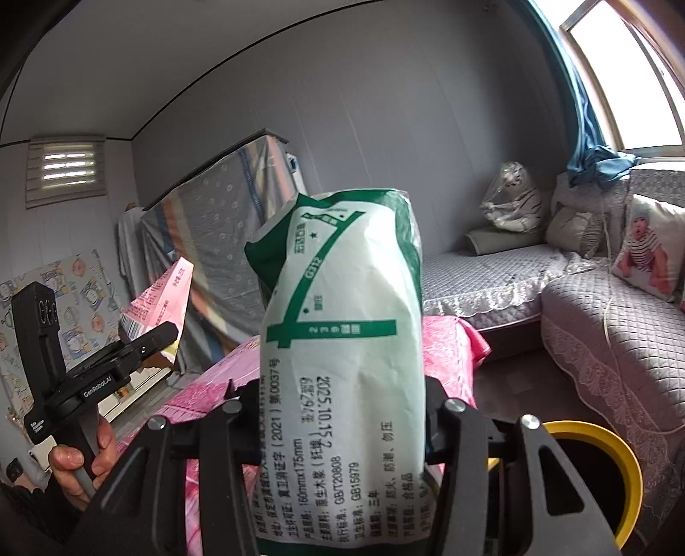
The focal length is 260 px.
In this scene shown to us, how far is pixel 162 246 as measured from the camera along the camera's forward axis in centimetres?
188.6

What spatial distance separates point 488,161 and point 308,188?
58.43 inches

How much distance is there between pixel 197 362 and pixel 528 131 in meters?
3.599

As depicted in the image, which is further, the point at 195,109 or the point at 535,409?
the point at 195,109

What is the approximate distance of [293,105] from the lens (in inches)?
71.68

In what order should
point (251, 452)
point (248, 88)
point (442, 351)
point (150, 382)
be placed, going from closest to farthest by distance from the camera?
point (251, 452), point (442, 351), point (248, 88), point (150, 382)

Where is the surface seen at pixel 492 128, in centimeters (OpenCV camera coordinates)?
(120.1, -129.8, 154.8)

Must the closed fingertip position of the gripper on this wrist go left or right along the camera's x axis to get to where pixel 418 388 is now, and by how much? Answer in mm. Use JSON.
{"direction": "right", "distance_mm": 22}

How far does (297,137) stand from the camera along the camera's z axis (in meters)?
1.907

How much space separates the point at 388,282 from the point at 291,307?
0.031 metres

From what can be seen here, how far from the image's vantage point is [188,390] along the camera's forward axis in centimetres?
66.5

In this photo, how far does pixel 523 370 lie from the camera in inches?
40.62

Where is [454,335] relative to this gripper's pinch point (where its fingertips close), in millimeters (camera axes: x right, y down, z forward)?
(280, 75, 488)

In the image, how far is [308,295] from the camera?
0.079 metres

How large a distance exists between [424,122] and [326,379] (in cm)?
218.8

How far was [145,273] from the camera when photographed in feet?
6.776

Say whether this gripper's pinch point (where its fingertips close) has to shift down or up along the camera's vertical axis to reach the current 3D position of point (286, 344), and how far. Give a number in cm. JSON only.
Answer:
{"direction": "up", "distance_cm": 2.1}

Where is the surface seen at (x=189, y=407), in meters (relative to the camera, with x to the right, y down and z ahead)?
(-0.410, 0.311, 0.567)

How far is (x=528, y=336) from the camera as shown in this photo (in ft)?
3.326

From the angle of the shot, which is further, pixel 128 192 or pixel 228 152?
pixel 128 192

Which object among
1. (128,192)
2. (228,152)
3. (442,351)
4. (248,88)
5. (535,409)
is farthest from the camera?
(128,192)

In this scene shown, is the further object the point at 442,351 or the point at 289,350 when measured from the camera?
the point at 442,351

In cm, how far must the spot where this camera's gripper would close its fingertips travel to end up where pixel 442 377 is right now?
39.8

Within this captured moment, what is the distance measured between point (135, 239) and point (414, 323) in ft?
9.740

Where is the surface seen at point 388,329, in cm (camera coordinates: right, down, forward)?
(1.4, 1.1, 7.7)

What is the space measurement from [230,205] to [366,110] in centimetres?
129.4

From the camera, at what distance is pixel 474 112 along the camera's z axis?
5.061ft
